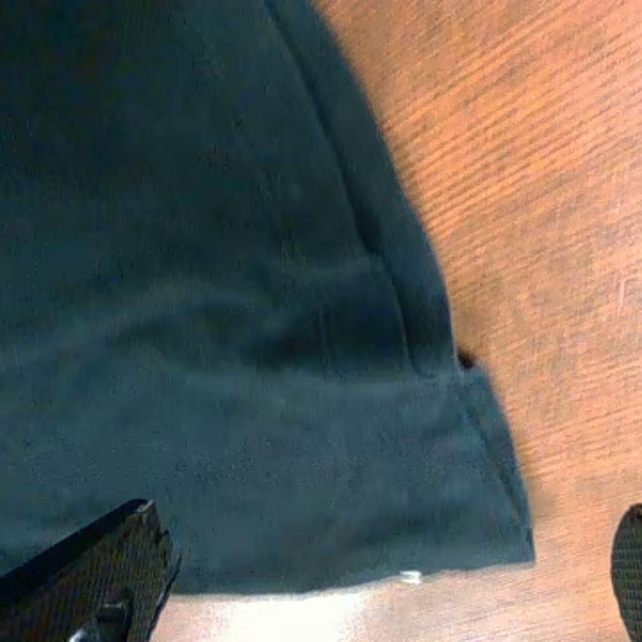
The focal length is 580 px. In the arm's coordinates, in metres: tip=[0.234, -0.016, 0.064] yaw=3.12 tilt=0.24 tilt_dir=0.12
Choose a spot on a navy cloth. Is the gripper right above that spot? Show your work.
Navy cloth: pixel (138, 318)
Spot straight below the gripper: (452, 331)
Gap right in the image ≈ -0.098 m
Gap up in the image ≈ -0.007 m (as if seen from straight overhead; perspective puts the point's pixel above the landing spot)
Image right, in the arm's axes = (cos(yaw), sin(yaw)) = (cos(3.12), sin(3.12)) = (-1.000, 0.022)
Image up, in the arm's axes = (-sin(yaw), cos(yaw)) = (-0.022, -1.000)
Move = gap right · image right + gap up · image up = -0.098 · (-1.000, 0.022) + (-0.007) · (-0.022, -1.000) = (0.098, 0.005) m
Goal = tip + move = (0.234, -0.016) + (0.098, 0.005) = (0.332, -0.011) m
Length of the move = √(0.098² + 0.005²) = 0.098 m
Lined up (within 0.02 m)? 0.098 ≥ 0.02, so no
